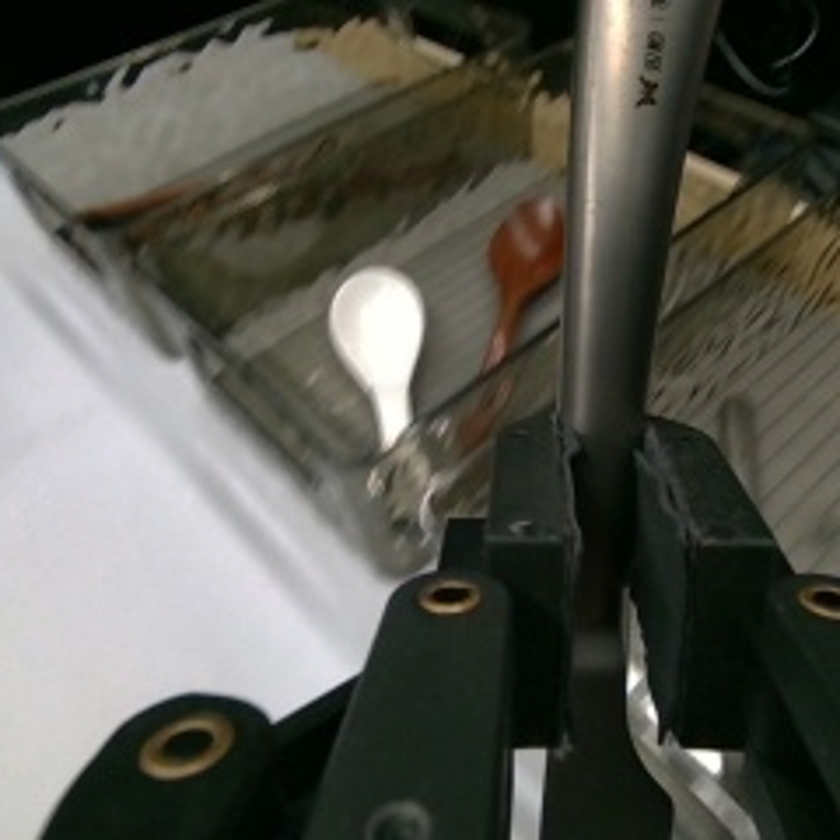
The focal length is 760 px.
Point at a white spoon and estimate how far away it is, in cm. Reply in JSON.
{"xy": [376, 306], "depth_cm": 36.0}
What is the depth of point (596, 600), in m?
0.094
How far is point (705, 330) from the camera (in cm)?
29.4
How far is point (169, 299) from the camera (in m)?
0.286
